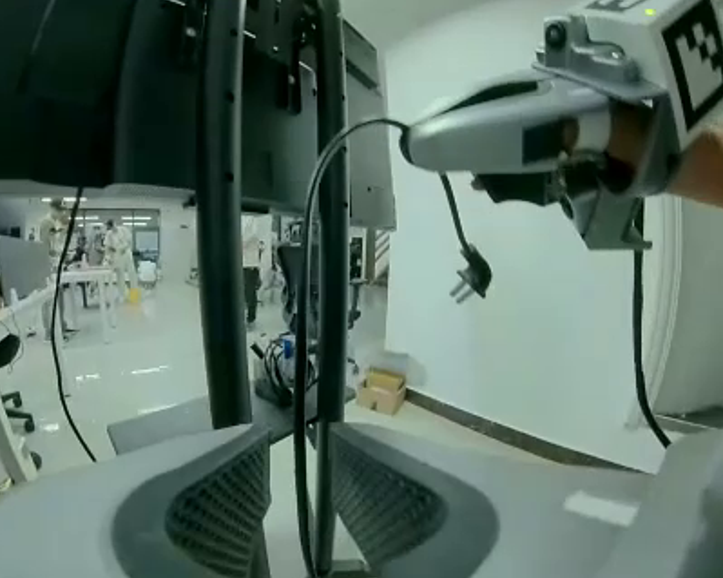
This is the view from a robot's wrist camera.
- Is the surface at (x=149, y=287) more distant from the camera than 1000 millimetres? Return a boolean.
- True
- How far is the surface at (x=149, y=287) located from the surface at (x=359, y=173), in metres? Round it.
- About 4.03 metres
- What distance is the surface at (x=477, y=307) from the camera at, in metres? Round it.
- About 1.40 metres
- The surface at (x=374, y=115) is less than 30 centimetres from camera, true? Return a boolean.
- False
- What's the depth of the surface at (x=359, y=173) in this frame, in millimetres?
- About 616 millimetres
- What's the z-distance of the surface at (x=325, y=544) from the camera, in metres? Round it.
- About 0.48 metres
